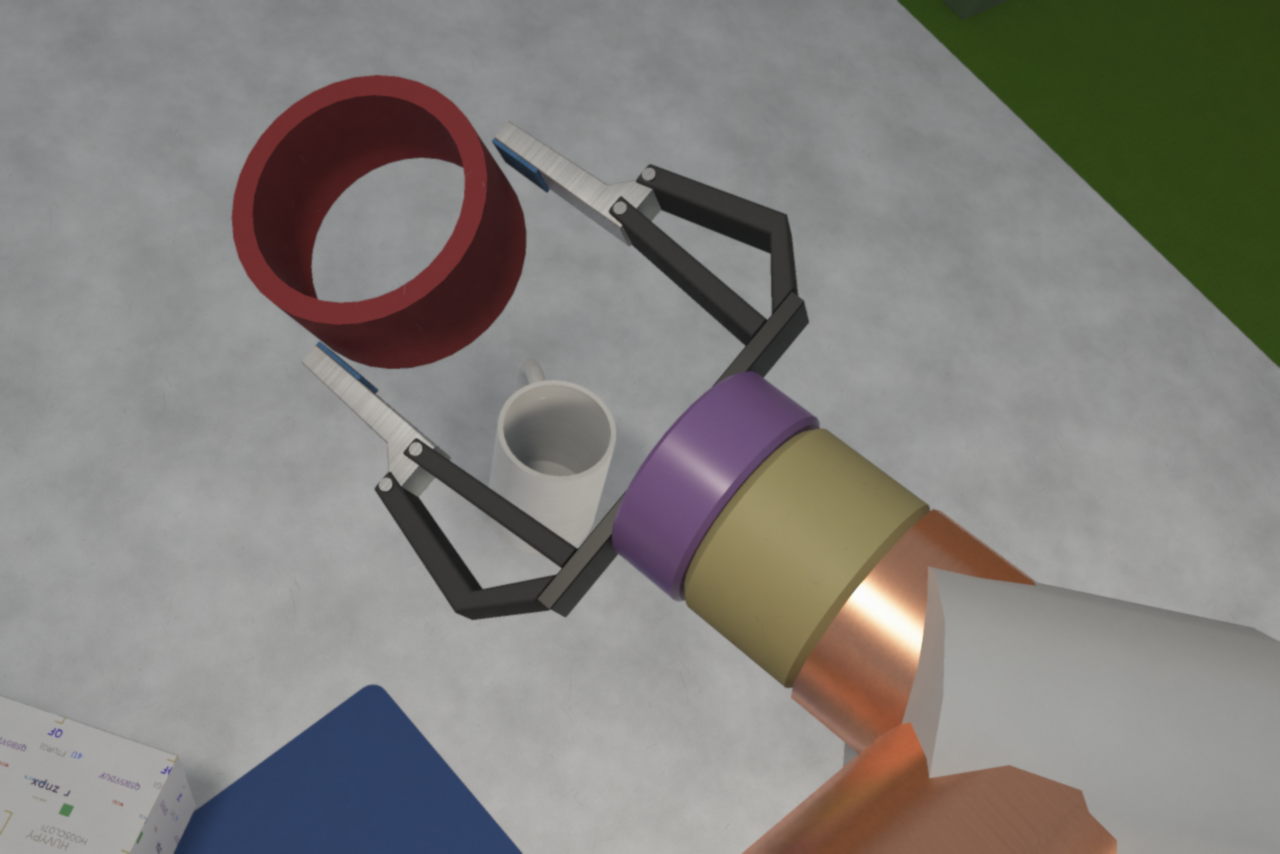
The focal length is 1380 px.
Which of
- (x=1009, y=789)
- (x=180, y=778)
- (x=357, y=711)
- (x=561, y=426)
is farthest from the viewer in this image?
(x=561, y=426)

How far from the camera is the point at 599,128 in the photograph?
3.314ft

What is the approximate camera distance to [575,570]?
42.9cm

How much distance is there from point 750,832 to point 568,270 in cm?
39.2

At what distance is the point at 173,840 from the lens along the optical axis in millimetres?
683

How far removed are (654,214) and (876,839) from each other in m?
0.230

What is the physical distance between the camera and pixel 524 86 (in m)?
1.021

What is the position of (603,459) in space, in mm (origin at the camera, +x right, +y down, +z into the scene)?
(-20, 18, 754)

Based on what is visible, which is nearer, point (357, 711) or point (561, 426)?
point (357, 711)

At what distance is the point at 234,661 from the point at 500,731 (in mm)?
150

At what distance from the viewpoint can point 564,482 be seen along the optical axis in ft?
2.443

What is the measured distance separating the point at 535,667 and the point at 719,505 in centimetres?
40.2

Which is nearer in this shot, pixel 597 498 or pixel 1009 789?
pixel 1009 789

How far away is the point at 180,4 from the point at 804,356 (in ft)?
1.722

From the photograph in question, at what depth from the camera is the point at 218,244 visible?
35.37 inches

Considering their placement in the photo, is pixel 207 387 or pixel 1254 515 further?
pixel 1254 515

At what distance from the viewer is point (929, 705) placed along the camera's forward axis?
0.358 metres

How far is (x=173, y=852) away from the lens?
0.691 metres

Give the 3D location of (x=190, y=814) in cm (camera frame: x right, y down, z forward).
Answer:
(-22.8, 19.7, 70.0)

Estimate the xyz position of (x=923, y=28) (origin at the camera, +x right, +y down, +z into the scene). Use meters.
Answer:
(0.233, -0.327, 1.130)

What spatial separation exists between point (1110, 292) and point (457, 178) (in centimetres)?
47.9

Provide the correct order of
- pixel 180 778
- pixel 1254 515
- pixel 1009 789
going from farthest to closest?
pixel 1254 515, pixel 180 778, pixel 1009 789

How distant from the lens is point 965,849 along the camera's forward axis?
33.1 cm
